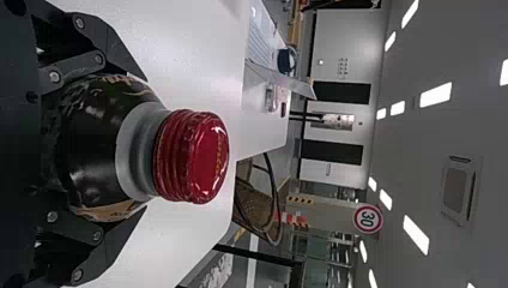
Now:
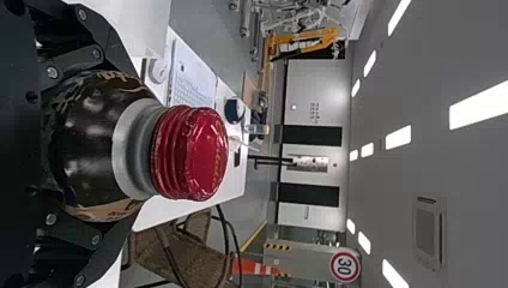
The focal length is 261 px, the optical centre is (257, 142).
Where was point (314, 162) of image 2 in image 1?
[339, 120]
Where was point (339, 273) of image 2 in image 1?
[362, 224]
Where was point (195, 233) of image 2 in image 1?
[242, 178]
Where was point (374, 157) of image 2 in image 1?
[405, 116]
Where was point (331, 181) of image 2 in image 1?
[355, 140]
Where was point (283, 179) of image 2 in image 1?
[306, 136]
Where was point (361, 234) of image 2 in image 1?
[382, 191]
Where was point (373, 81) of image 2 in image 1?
[411, 33]
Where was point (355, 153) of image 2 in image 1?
[383, 111]
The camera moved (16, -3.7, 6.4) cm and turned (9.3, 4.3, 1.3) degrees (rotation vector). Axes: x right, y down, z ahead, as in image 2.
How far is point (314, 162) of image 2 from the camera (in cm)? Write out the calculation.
In image 1: (339, 120)
Lens distortion: small
Corrected for the turn = (339, 120) rotated by (-9.3, -4.3, -1.3) degrees = (318, 161)
Shift in x = 318 - 314 = 4 px, too small to triangulate
Depth: about 882.6 cm
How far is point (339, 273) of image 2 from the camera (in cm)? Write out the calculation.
In image 1: (362, 224)
Lens distortion: small
Corrected for the turn = (362, 224) rotated by (-9.3, -4.3, -1.3) degrees = (348, 268)
Shift in x = 348 - 339 = 9 px, too small to triangulate
Depth: about 396.6 cm
